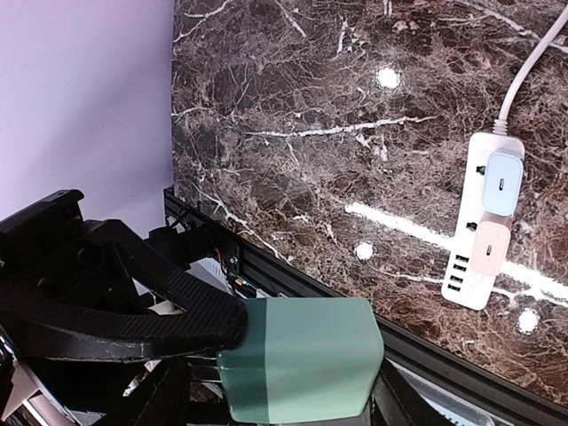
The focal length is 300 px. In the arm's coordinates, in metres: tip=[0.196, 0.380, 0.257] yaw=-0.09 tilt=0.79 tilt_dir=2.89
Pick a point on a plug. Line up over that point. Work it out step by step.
Plug: at (503, 169)
Where the gripper would land: (458, 207)
Offset right in the image ~ 0.041 m
Offset up in the image ~ 0.053 m
Image right, in the arm's axes = (cos(yaw), sin(yaw)) = (cos(-0.09), sin(-0.09)) = (0.996, -0.090)
Image up, in the arm's axes = (-sin(yaw), cos(yaw)) = (0.090, 0.996)
Move = offset right * image right + offset up * image up = 0.041 * (0.996, -0.090) + 0.053 * (0.090, 0.996) = (0.046, 0.049) m
New position = tip + move = (0.196, 0.380) + (0.046, 0.049) = (0.242, 0.429) m
Distance to move = sqrt(0.046**2 + 0.049**2) = 0.067 m
Lined up already (within 0.02 m)? 0.067 >= 0.02, so no
